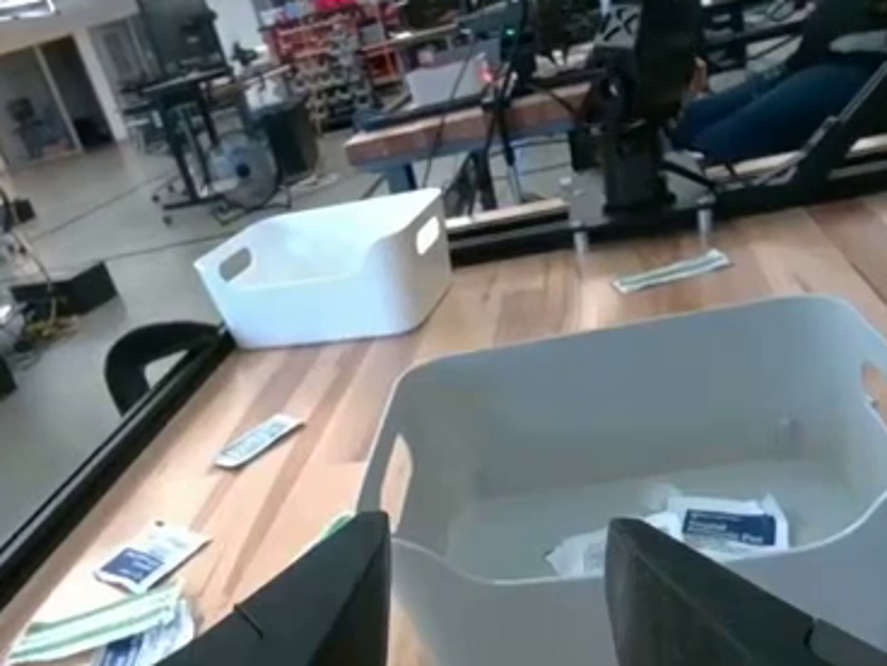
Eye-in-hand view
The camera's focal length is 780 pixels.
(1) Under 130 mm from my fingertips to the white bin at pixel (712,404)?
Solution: No.
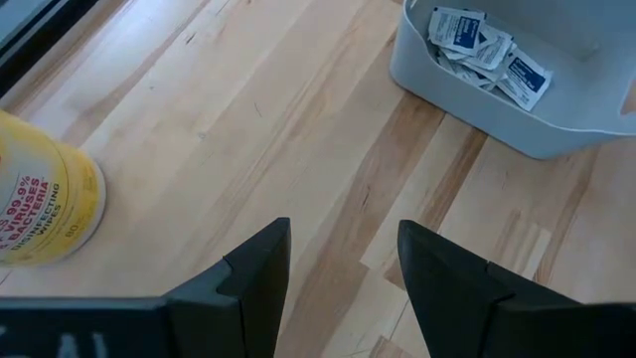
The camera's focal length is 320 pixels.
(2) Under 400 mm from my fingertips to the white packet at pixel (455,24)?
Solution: Yes.
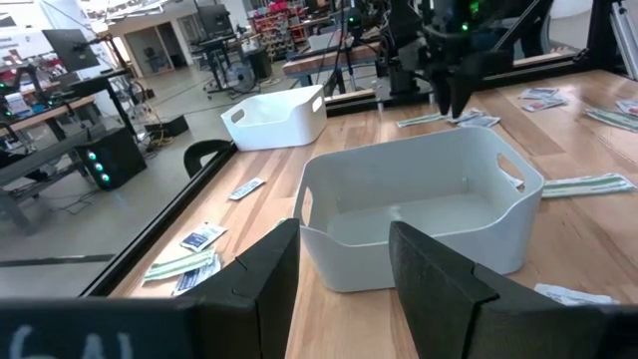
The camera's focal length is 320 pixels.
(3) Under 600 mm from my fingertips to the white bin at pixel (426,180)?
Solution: Yes.
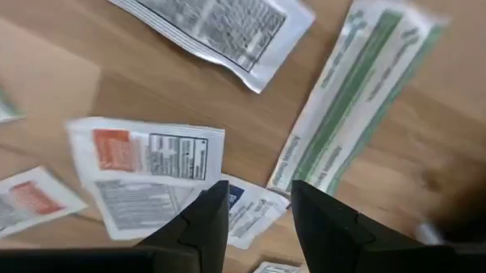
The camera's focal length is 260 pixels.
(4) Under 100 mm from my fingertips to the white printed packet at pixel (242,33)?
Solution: Yes.
